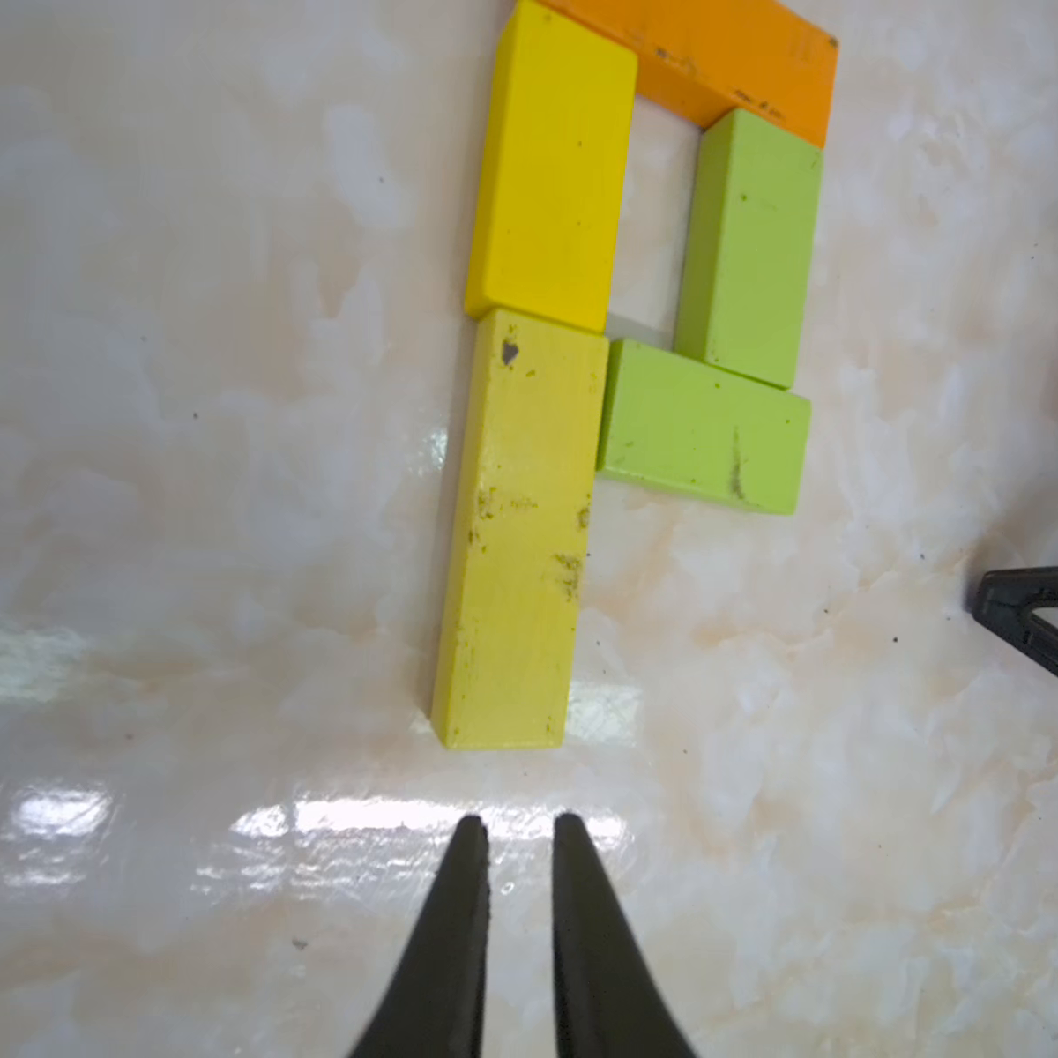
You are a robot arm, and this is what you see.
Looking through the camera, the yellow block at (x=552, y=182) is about 12.7 cm away.
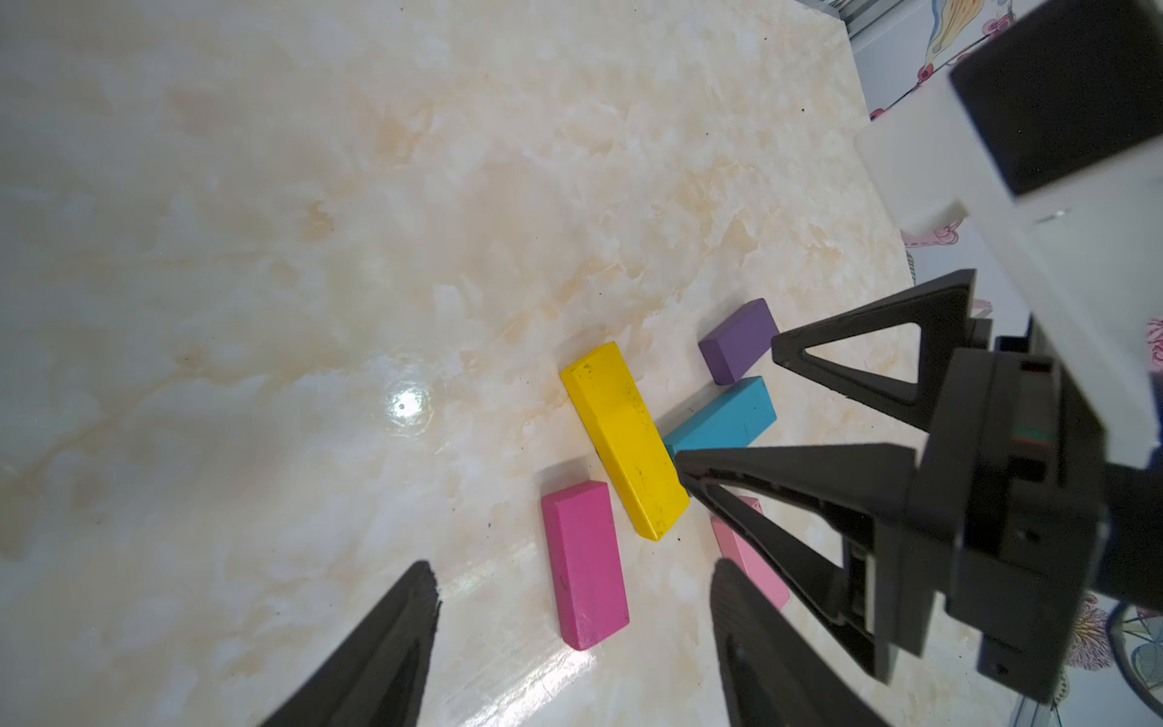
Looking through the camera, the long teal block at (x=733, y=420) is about 24.1 cm away.
